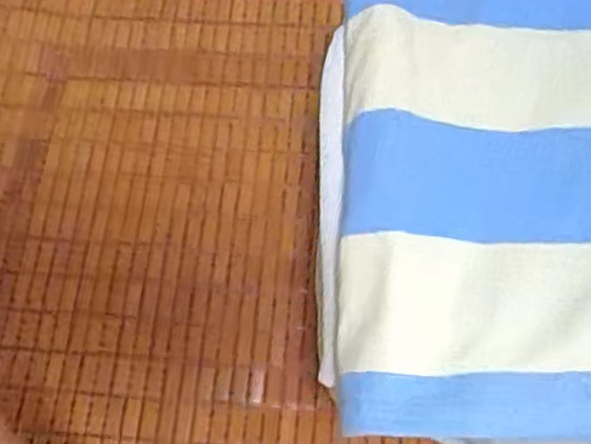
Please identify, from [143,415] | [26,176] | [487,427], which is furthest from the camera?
[26,176]

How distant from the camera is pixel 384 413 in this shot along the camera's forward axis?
0.397 m

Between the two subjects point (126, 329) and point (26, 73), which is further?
point (26, 73)

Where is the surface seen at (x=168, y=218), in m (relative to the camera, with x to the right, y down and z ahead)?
(-0.115, -0.003, 0.664)

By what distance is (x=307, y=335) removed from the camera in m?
0.628

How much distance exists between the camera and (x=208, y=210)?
66.6 centimetres

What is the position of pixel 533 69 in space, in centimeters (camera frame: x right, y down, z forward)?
(16.7, -10.7, 50.5)

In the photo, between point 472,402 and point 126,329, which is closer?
point 472,402

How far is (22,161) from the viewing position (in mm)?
686

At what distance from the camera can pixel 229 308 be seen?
64.3 cm

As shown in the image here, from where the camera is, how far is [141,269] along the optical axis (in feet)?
2.146

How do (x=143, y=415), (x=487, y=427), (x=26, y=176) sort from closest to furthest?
(x=487, y=427), (x=143, y=415), (x=26, y=176)

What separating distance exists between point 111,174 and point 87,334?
0.148 metres

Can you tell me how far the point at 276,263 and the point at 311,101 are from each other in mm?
165

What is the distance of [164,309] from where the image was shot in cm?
64.3

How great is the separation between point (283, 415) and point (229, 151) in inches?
9.59

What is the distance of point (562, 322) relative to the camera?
403mm

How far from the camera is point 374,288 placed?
410 millimetres

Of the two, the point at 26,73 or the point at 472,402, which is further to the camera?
the point at 26,73

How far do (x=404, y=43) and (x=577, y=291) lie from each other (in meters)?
0.197

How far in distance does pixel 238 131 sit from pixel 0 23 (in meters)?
0.270

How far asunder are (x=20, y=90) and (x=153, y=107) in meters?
0.133

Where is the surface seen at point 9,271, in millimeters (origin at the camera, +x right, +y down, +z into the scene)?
(-250, 43, 647)
